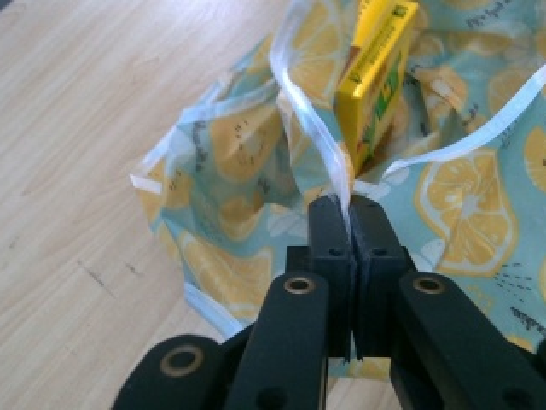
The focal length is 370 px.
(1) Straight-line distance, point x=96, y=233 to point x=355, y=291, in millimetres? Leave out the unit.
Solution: 246
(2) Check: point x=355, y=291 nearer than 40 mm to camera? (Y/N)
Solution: N
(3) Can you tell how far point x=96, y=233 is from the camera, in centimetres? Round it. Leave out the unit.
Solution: 28
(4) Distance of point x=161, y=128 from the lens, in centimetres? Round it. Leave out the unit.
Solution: 30
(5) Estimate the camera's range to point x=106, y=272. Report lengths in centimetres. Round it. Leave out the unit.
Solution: 27
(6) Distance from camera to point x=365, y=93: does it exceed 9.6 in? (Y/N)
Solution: N
